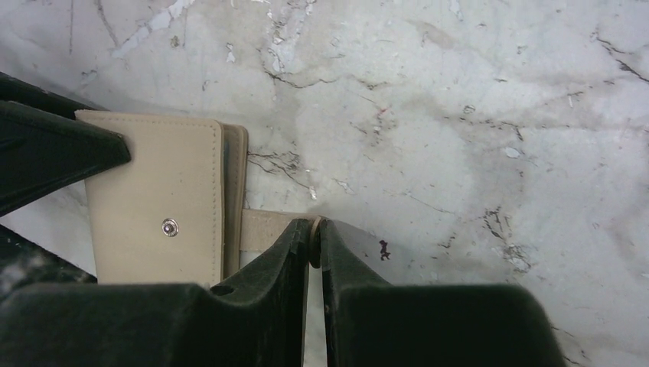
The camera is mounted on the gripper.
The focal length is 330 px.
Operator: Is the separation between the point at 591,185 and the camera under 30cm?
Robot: Yes
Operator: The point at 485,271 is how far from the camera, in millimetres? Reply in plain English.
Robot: Seen from the camera, the point at 485,271 lies at a depth of 137mm.
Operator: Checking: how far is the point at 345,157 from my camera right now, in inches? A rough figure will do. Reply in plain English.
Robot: The distance between the lens and the point at 345,157 is 6in.
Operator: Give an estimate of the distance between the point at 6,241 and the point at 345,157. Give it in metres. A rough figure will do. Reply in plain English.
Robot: The real-world distance between the point at 6,241 and the point at 345,157 is approximately 0.24m.
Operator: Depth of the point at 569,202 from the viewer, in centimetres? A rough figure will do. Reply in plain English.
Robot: Looking through the camera, the point at 569,202 is about 12cm away.
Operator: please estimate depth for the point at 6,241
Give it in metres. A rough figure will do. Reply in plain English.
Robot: The distance from the camera to the point at 6,241 is 0.22m.
